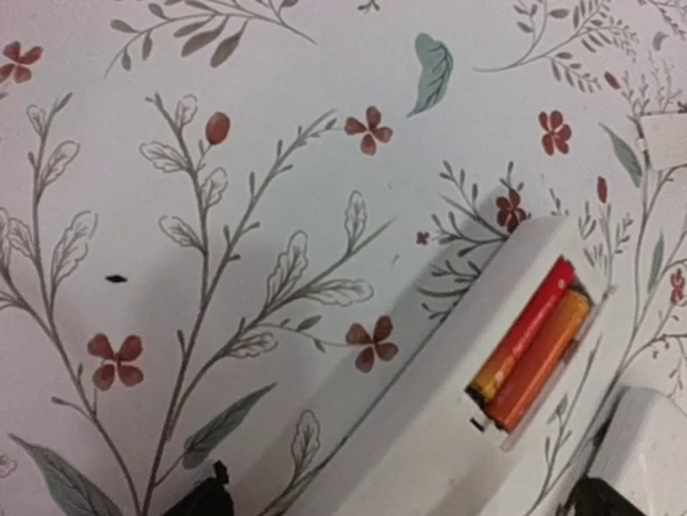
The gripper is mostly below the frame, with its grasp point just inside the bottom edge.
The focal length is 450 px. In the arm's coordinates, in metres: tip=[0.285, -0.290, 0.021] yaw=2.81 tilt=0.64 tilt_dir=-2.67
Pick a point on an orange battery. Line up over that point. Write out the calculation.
Orange battery: pixel (521, 388)
Spot straight below the gripper: (403, 506)
Offset right in the picture ≈ 0.033 m
Offset up in the picture ≈ 0.023 m
Picture right, in the arm's axes = (cos(yaw), sin(yaw)) = (cos(2.81), sin(2.81)) = (-0.946, 0.326)
Picture up, in the arm's axes = (-sin(yaw), cos(yaw)) = (-0.326, -0.946)
Move = offset right × picture right + offset up × picture up = 0.033 × (-0.946, 0.326) + 0.023 × (-0.326, -0.946) = (-0.039, -0.011) m
Goal = tip + move = (0.285, -0.290) + (-0.039, -0.011) = (0.246, -0.301) m
Distance to move = √((-0.039)² + (-0.011)²) = 0.041 m
Already lined up (within 0.02 m)? 0.041 ≥ 0.02, so no
